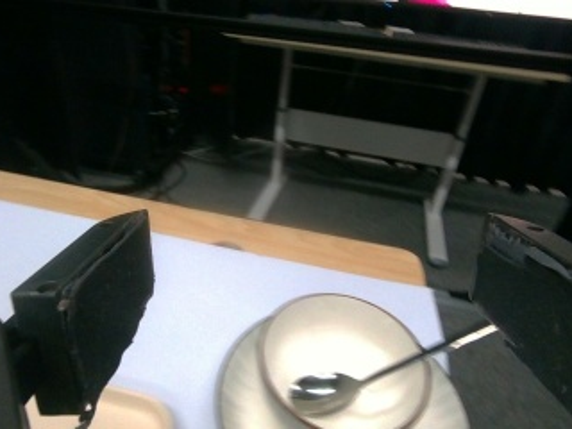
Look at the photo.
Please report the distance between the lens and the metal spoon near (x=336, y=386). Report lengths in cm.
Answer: 28.2 centimetres from the camera.
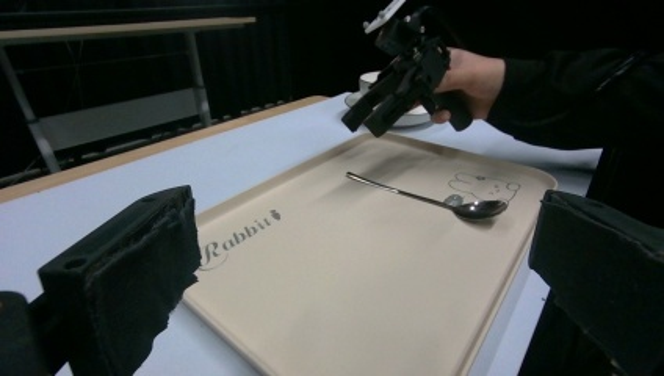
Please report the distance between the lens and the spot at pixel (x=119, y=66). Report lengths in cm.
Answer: 173.8 centimetres from the camera.
